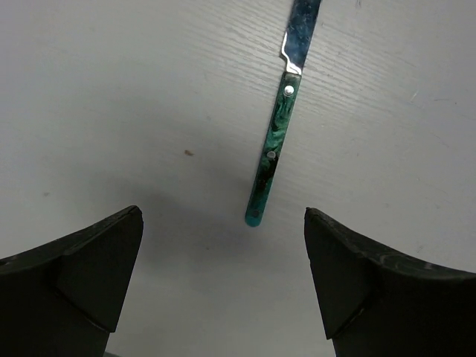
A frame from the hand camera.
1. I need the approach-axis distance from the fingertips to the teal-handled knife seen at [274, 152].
0.067 meters.
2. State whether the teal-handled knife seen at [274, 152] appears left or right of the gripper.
Right.
